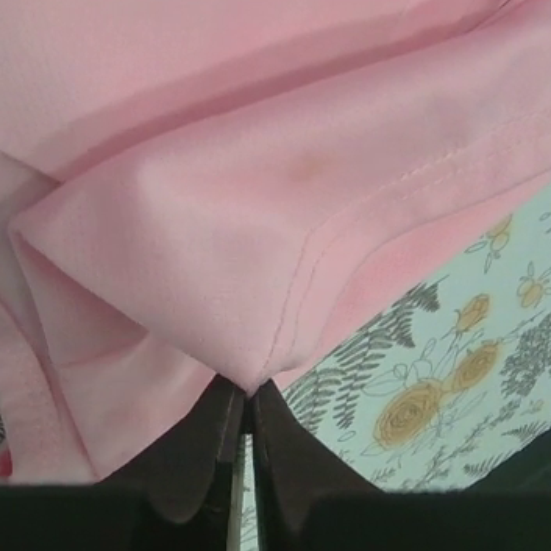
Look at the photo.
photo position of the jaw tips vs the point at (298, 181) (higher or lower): Lower.
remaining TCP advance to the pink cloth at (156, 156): 1 inch.
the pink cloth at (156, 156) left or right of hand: Left.
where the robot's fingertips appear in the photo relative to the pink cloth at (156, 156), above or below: Below.
